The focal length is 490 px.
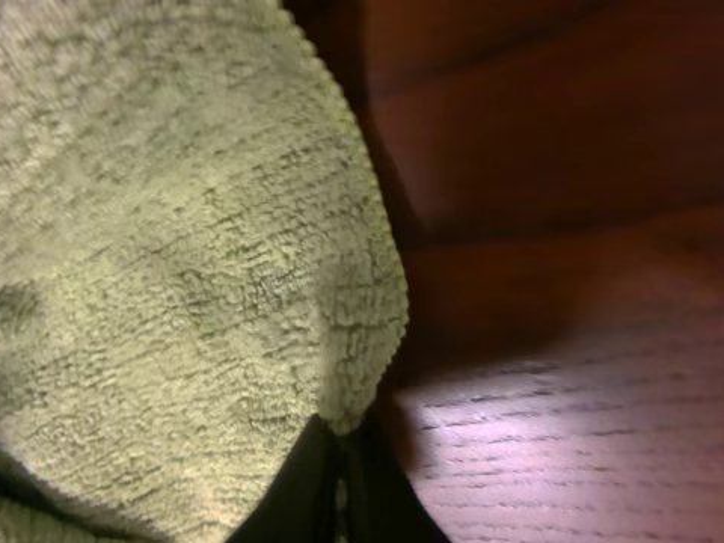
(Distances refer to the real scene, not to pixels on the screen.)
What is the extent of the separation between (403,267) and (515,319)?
2.2 cm

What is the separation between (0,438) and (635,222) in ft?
0.52

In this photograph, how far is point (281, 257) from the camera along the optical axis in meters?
0.09

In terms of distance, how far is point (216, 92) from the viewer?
0.07 meters

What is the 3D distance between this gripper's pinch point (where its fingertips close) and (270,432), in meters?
0.02

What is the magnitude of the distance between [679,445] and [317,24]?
3.74 inches

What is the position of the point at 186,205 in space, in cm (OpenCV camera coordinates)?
(-3.3, -1.2, 9.1)

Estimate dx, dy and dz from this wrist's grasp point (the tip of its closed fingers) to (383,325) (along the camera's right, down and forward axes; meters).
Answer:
(0.009, -0.024, -0.003)

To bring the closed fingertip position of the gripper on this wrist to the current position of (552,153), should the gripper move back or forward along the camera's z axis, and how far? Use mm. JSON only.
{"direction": "back", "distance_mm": 19}

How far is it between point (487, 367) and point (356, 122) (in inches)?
2.00

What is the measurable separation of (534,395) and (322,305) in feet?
0.14

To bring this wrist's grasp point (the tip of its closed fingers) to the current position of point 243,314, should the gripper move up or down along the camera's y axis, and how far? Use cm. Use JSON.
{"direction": "up", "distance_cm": 2.5}

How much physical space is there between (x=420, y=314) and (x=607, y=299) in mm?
32

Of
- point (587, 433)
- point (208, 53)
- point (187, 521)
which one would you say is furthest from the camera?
point (187, 521)

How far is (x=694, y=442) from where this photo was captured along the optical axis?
0.09 meters

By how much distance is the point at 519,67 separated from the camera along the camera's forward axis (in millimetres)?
73

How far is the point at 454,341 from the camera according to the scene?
93 millimetres

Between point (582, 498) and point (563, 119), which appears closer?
point (563, 119)

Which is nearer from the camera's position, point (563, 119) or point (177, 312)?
point (563, 119)

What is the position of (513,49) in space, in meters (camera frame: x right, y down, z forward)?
(0.022, -0.032, 0.072)

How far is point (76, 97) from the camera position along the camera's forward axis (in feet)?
0.20

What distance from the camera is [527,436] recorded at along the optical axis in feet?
0.32

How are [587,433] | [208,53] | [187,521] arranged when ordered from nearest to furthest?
1. [208,53]
2. [587,433]
3. [187,521]

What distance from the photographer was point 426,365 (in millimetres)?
97

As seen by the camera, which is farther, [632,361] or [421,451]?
[421,451]

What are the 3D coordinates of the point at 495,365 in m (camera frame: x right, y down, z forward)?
(0.025, 0.018, 0.093)

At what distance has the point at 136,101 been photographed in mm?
66
